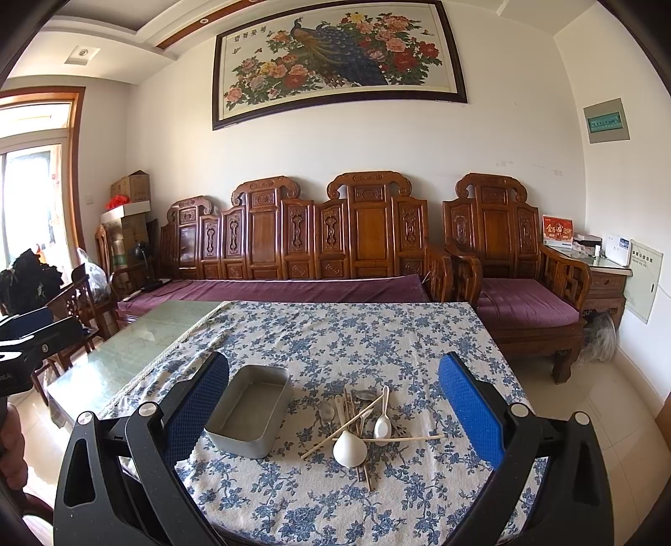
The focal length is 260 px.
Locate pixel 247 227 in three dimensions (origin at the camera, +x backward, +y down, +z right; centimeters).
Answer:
(-169.6, -38.7, -59.8)

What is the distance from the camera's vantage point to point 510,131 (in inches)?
47.17

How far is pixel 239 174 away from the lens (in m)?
1.66

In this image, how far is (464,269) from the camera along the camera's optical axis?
1.07m

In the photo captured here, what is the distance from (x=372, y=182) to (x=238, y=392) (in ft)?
4.50

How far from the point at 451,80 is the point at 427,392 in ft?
5.86

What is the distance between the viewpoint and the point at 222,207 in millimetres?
1764

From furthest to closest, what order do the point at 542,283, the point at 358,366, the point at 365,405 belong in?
the point at 542,283 > the point at 358,366 > the point at 365,405

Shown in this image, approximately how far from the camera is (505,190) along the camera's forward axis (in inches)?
51.25

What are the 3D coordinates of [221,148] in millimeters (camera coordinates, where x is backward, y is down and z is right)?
(-1617, -1013, -842)

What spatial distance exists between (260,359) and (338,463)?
0.38 meters

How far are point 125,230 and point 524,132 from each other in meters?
3.08

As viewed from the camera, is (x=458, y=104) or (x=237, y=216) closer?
(x=458, y=104)

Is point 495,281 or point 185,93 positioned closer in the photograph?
point 495,281

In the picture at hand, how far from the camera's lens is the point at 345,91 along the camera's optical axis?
1337 millimetres

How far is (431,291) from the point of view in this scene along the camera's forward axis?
1.27 meters

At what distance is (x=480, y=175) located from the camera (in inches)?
52.08

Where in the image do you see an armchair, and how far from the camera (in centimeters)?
[511,269], 134.8 centimeters
